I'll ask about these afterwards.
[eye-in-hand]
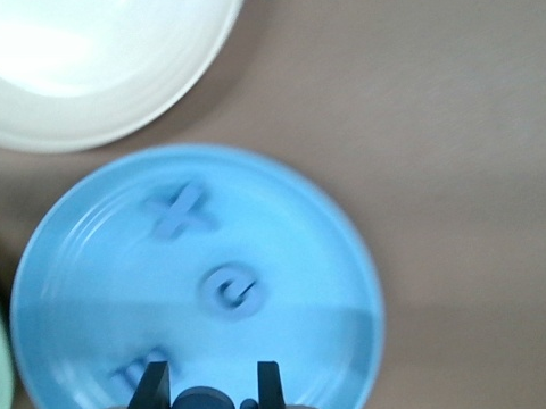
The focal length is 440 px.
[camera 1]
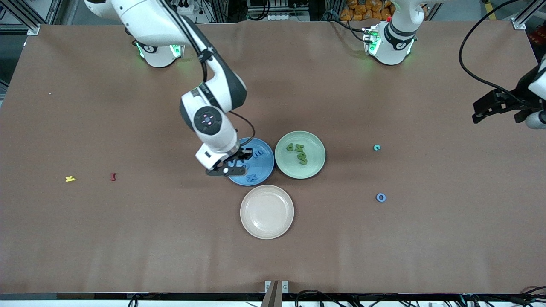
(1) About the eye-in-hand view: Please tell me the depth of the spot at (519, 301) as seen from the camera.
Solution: 26.1 cm
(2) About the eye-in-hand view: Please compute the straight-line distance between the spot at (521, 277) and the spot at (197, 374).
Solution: 19.5 cm
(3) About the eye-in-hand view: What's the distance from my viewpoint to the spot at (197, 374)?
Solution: 25.0 cm
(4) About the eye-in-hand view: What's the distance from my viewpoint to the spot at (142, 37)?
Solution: 23.0 cm
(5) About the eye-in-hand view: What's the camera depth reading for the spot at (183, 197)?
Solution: 22.8 cm
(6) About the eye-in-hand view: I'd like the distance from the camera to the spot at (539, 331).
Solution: 26.3 cm
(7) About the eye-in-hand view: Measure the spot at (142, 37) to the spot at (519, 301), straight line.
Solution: 25.7 cm
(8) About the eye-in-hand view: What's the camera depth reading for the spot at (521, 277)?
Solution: 25.9 cm
